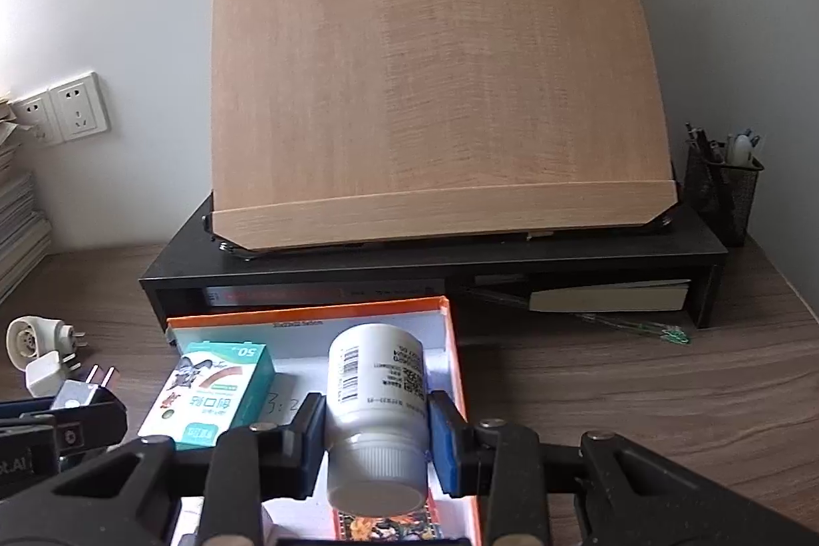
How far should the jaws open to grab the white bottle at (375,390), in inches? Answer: 1.0 in, roughly.
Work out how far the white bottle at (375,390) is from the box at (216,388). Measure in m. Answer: About 0.244 m, straight-line.
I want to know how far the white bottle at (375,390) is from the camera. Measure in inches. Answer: I'd say 5.0 in.
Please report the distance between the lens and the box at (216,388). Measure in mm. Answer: Depth: 338 mm.
